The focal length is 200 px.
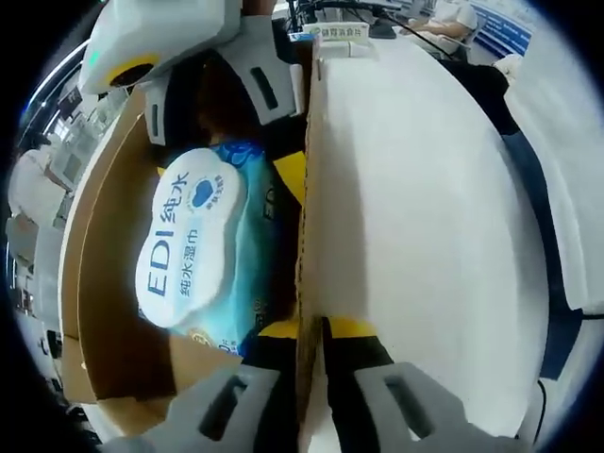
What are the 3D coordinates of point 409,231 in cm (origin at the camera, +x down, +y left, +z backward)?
(0.3, -7.3, -13.9)

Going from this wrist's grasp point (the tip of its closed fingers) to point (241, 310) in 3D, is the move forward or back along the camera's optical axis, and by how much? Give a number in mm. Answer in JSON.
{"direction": "back", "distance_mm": 43}

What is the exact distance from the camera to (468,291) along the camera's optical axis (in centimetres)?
11.6

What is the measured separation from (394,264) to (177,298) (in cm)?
13.7

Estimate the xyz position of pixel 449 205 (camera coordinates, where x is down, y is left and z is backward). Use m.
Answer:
(-0.020, -0.118, -0.142)

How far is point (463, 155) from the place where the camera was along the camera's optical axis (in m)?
0.158

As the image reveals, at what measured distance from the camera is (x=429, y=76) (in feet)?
0.720

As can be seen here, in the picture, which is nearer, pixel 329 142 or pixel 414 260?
pixel 414 260

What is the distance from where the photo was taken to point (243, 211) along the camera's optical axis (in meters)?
0.093

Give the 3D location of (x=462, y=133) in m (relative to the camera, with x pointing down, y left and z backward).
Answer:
(-0.115, -0.182, -0.169)

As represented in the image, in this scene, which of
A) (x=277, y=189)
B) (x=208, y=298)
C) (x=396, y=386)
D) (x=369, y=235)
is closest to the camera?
(x=396, y=386)

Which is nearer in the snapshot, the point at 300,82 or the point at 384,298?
the point at 300,82

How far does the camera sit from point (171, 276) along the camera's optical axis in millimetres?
80

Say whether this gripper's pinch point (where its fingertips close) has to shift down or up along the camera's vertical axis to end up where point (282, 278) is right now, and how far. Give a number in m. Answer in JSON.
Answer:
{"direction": "up", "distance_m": 0.020}

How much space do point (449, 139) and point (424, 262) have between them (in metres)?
0.148

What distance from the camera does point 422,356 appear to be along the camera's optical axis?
10.5 centimetres

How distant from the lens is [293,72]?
0.078 meters

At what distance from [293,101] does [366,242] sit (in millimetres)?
104

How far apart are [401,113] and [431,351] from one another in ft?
0.776

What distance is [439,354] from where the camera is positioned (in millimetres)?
103

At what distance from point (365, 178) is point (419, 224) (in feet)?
0.190

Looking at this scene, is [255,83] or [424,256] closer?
[255,83]

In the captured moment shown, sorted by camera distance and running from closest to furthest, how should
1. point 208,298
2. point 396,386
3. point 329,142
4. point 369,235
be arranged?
1. point 396,386
2. point 208,298
3. point 369,235
4. point 329,142

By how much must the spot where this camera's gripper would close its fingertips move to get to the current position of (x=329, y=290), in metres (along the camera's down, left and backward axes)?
(-0.008, -0.014, -0.008)

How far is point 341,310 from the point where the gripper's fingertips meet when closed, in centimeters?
2.2

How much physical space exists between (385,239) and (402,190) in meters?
0.046

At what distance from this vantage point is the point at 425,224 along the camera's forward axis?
139 mm
